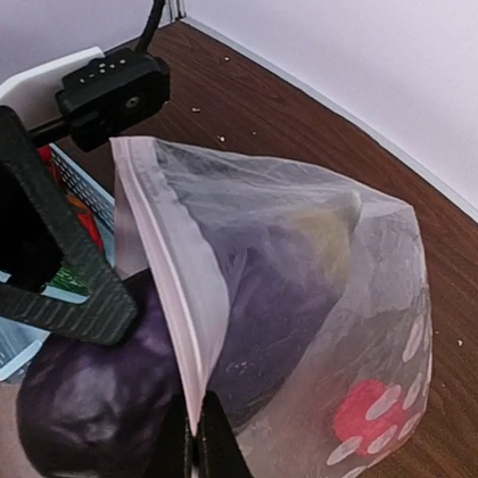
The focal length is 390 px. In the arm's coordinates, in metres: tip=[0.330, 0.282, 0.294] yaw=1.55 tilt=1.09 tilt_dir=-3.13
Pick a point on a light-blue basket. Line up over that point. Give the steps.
Light-blue basket: at (1, 346)
Where the gripper would land: (199, 409)
Offset right in the image ~ -0.237 m
Offset up in the image ~ 0.096 m
Image right, in the arm's axes = (cos(yaw), sin(yaw)) = (cos(1.55), sin(1.55)) = (0.021, 1.000)
Image up, in the arm's axes = (-sin(yaw), cos(yaw)) = (-1.000, 0.021)
Move = offset right * image right + offset up * image up = -0.237 * (0.021, 1.000) + 0.096 * (-1.000, 0.021) = (-0.101, -0.235) m
New position = tip + move = (0.330, 0.282) + (-0.101, -0.235) = (0.229, 0.047) m
Distance to move = sqrt((-0.101)**2 + (-0.235)**2) = 0.256 m
Lined up before the move (within 0.02 m)? 0.256 >= 0.02, so no
